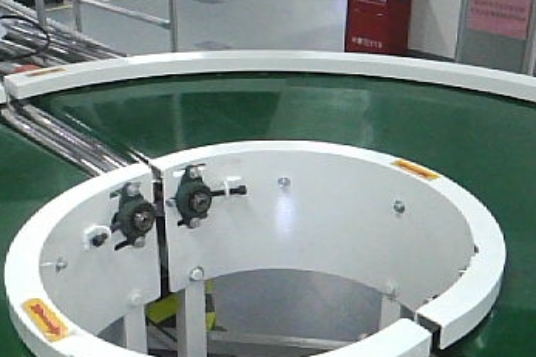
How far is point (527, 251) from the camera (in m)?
1.04
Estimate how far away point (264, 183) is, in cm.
126.0
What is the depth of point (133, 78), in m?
1.66
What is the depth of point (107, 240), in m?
1.11
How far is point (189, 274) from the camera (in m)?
1.28
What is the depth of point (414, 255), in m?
1.18
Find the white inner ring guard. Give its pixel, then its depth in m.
(403, 231), 1.189 m
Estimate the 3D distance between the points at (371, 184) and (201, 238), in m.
0.29
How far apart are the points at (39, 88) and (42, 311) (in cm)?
85.5
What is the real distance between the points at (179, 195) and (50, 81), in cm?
55.2
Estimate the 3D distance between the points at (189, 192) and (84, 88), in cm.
54.1
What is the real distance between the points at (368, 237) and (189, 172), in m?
0.31
